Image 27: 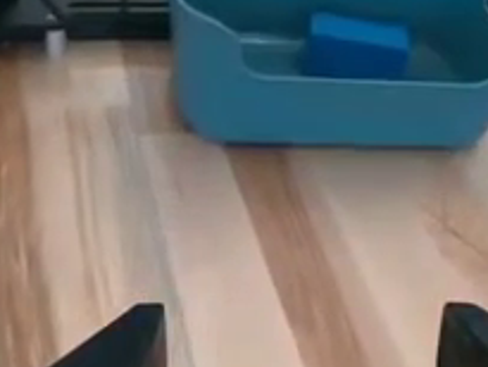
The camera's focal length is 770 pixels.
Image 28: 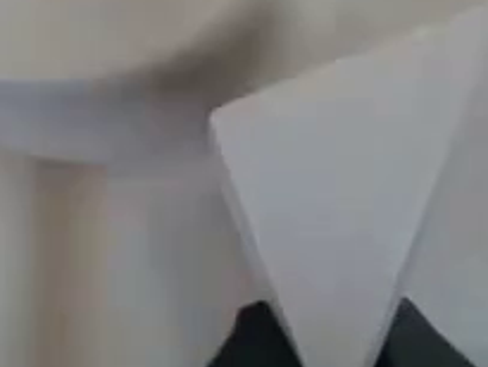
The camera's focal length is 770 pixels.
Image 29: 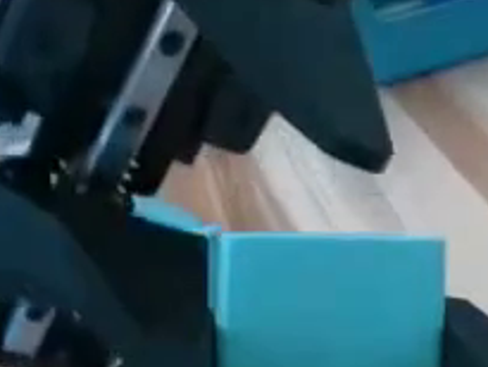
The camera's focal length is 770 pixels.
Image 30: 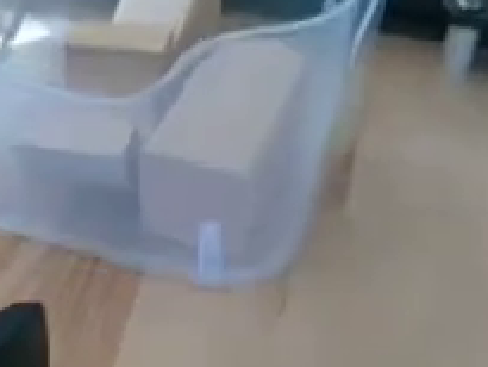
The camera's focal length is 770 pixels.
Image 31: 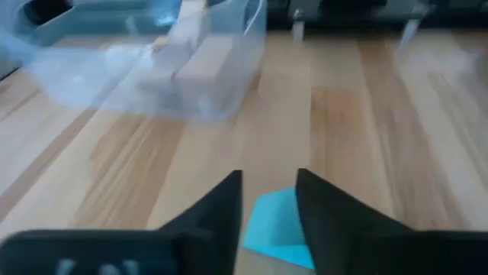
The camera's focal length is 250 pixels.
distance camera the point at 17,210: 15.9 cm
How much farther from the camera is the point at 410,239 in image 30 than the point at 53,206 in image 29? 2.5 cm
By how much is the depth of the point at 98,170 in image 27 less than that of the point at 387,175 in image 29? 6.3 cm
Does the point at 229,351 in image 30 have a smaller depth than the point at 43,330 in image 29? yes
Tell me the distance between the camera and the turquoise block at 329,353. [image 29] 9.7 cm
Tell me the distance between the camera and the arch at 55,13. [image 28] 11.4 cm
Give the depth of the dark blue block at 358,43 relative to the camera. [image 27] 48.4 cm
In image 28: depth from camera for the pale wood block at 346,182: 9.3 cm
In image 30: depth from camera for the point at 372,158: 22.0 cm
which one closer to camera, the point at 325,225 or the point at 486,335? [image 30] the point at 486,335
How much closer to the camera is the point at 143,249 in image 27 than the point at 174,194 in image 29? 15.1 cm
